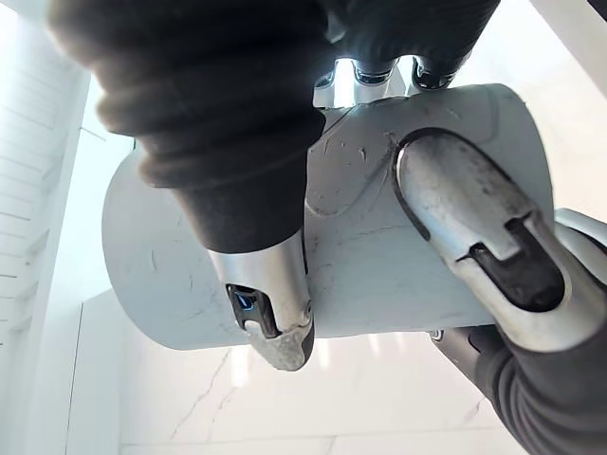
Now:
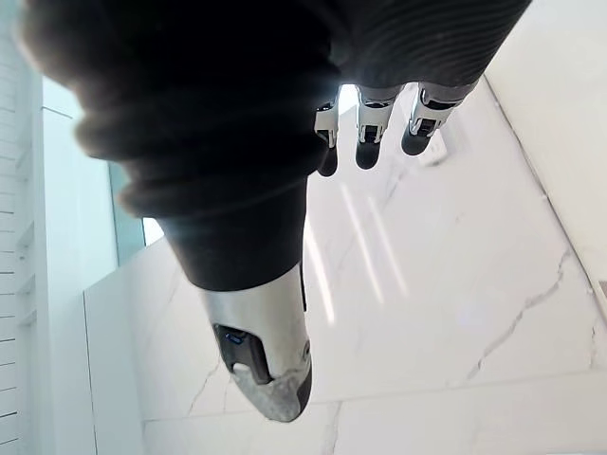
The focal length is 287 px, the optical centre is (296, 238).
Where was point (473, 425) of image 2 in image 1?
out of view
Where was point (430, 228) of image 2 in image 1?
hidden
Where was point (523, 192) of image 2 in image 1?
hidden
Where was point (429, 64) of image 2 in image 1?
on the gripper
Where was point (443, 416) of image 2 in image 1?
out of view
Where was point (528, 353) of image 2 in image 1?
hidden
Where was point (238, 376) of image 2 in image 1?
on the gripper
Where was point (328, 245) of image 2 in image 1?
hidden
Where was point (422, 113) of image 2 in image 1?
moved
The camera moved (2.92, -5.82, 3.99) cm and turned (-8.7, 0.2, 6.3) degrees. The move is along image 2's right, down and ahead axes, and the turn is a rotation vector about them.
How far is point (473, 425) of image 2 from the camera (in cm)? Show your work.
Match in image 1: out of view, so can't triangulate
Depth ≈ 61.1 cm
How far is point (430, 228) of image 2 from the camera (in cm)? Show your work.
Match in image 1: hidden, so can't triangulate
Depth ≈ 70.0 cm
